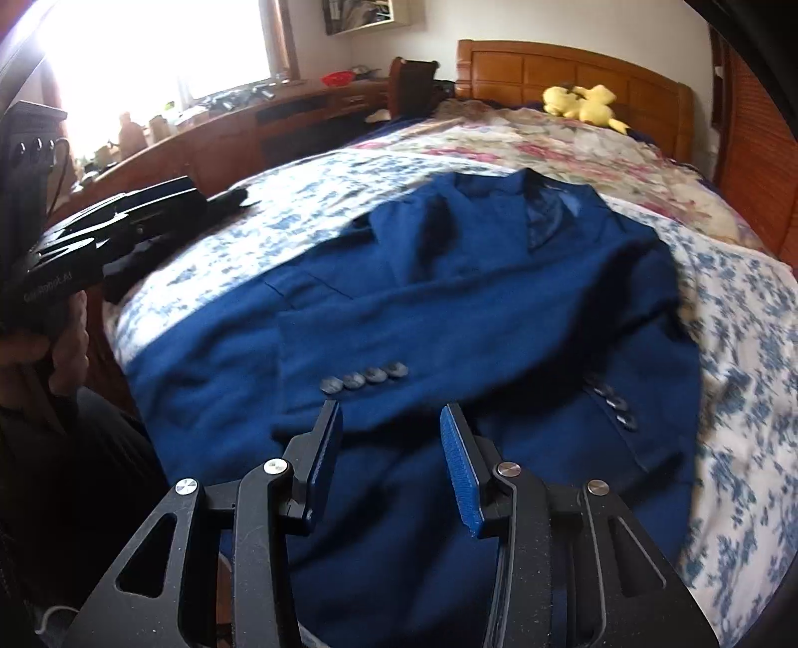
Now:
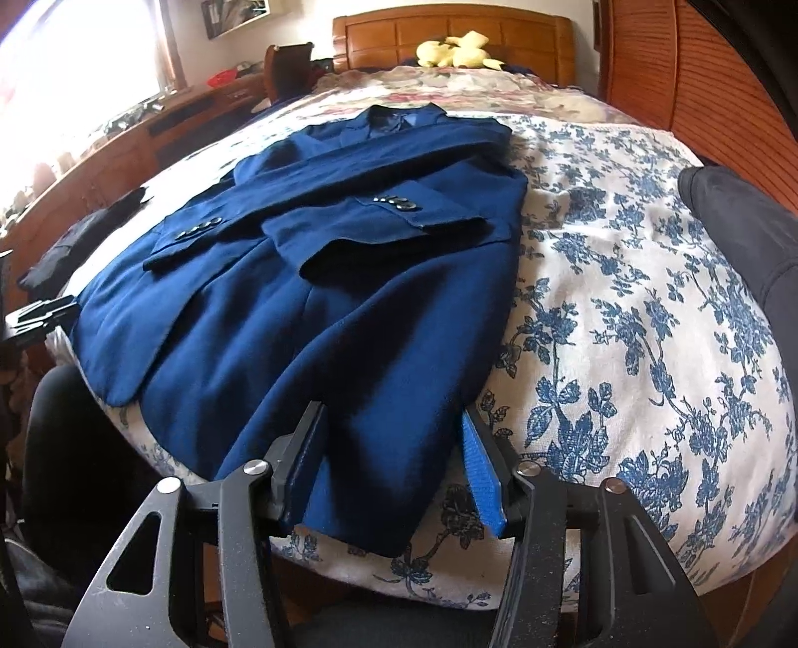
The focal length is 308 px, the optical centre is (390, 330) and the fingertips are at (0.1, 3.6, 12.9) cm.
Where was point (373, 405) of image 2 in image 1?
out of view
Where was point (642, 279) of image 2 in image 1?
[751, 504]
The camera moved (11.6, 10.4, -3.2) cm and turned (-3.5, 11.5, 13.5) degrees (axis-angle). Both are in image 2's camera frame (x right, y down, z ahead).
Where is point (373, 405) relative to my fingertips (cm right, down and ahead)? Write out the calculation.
In image 1: out of view, so can't triangulate
Estimated depth ≈ 12.1 cm
Right of the camera = (x - centre x) × depth / focal length = (373 - 390) × 12.1 / 308 = -0.7 cm
Down from the camera = (y - centre y) × depth / focal length = (405 - 330) × 12.1 / 308 = 2.9 cm
From the fingertips = (right, down, depth) - fingertips = (-0.7, 2.9, 12.1) - (0.1, 3.6, 12.9) = (-0.8, -0.7, -0.8) cm
Between the fingers? yes
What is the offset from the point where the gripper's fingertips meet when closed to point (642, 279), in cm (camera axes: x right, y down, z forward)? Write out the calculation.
In image 1: (751, 504)
Lens distortion: too large to triangulate
Estimated depth ≈ 17.0 cm
Right of the camera ≈ 18.8 cm
Down from the camera ≈ -3.8 cm
From the fingertips = (right, down, depth) - fingertips = (18.8, -3.8, 17.0) - (0.1, 3.6, 12.9) = (18.7, -7.4, 4.1) cm
Between the fingers? no
